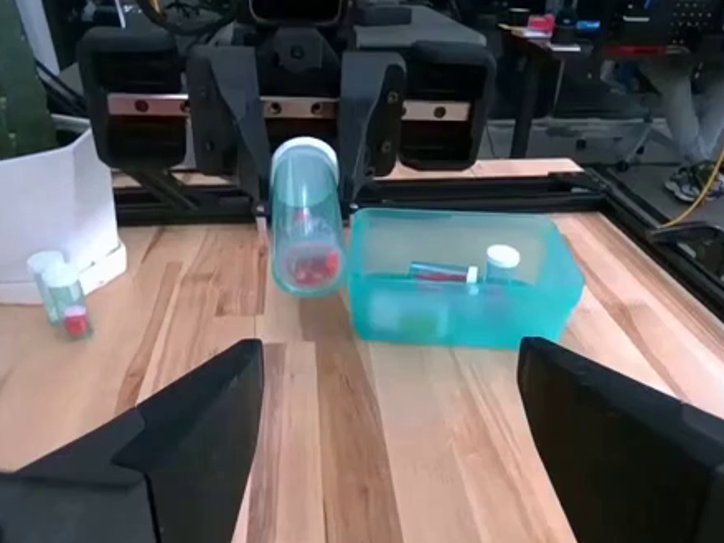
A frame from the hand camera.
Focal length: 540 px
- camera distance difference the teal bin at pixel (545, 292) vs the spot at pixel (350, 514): 9.8 centimeters.
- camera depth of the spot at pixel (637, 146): 325.7 centimeters.
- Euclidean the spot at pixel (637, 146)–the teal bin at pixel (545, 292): 333.3 centimeters.
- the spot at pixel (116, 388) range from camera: 38.0 centimeters.
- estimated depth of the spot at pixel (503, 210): 64.9 centimeters.
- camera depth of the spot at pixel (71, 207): 43.2 centimeters.
